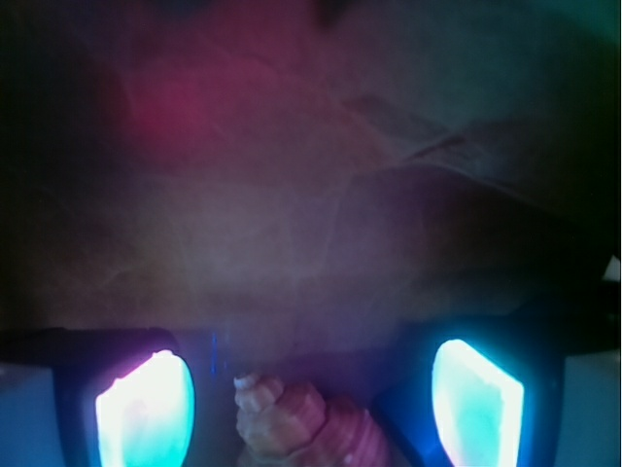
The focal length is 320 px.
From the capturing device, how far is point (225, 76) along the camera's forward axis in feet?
0.263

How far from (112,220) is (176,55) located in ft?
0.148

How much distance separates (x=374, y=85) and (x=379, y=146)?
0.61 inches

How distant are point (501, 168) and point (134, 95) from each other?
0.318 feet

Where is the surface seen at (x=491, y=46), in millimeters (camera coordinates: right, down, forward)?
(50, -49, 77)

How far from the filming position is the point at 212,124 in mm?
81

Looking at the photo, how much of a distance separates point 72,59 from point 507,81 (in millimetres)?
113

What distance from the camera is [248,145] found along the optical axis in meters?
0.082

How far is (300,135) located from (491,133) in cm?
5.0

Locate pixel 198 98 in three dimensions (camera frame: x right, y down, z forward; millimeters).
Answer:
(-25, -36, 80)

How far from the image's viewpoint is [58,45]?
0.076 metres

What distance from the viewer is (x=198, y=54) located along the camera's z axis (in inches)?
3.11

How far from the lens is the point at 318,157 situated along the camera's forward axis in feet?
0.272

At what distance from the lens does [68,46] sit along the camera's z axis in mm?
77

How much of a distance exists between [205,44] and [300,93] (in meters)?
0.027

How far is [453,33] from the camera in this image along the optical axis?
0.076m

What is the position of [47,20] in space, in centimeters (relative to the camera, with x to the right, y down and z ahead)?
(-6.6, -5.8, 7.5)

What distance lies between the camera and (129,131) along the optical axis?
0.262ft
